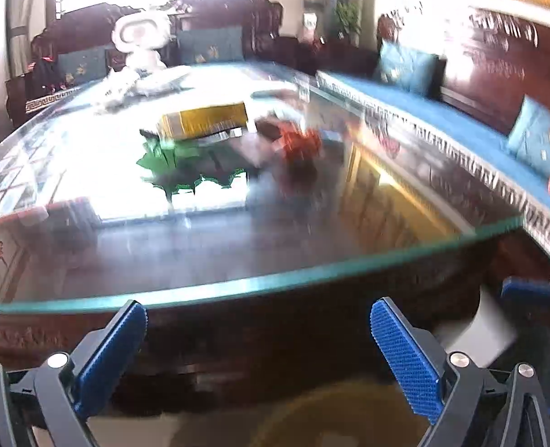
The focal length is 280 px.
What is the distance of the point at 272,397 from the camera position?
0.333m

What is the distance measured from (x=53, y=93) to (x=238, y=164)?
202.6 cm

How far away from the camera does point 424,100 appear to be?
1327 mm

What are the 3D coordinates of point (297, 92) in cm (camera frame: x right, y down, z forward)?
(6.4, -35.2, 69.3)

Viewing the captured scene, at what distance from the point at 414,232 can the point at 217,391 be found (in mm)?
289

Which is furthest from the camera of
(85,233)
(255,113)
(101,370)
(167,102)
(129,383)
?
(167,102)

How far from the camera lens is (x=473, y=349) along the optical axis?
21.83 inches

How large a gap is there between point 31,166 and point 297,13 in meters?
2.530

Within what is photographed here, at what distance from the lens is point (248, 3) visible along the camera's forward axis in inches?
70.05

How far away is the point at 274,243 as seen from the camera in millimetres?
221

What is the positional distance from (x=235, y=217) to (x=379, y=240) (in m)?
0.128

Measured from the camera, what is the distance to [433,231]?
0.818 feet

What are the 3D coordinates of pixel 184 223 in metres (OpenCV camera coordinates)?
(-0.078, 0.000, 0.232)

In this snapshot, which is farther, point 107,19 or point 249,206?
point 107,19

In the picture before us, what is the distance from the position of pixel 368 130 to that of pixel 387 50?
5.125 feet

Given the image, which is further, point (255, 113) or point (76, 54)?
point (76, 54)

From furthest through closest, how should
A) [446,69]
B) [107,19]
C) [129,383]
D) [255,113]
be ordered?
[107,19] → [446,69] → [255,113] → [129,383]

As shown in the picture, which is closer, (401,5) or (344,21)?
(401,5)

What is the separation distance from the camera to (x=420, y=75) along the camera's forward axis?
1326 millimetres

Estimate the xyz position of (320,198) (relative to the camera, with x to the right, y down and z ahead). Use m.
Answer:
(0.045, -0.025, 0.278)

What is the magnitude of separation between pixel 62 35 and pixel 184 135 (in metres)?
2.434

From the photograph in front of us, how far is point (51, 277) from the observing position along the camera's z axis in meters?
0.167

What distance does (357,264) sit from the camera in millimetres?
209
